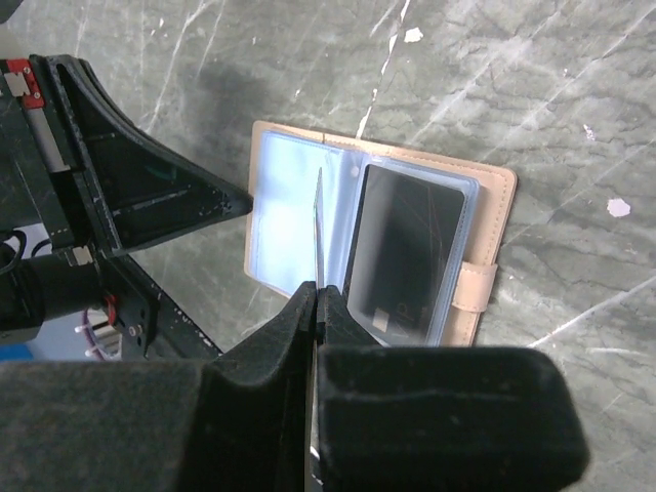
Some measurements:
Find how much deeper pixel (288, 255) is than pixel (498, 182) in this image.
Options: 75 mm | 144 mm | 277 mm
75 mm

how far away is pixel (528, 221) from the camera in this shot
Options: 94 mm | 168 mm | 299 mm
168 mm

How far from the camera would you say pixel (242, 58) is?
Options: 249 mm | 1148 mm | 534 mm
249 mm

How much farther away does pixel (174, 136) sit than pixel (203, 24)?
Options: 42 mm | 19 mm | 93 mm | 202 mm
42 mm

Depth to pixel (179, 151), please.
Options: 592 mm | 307 mm | 1144 mm | 159 mm
307 mm

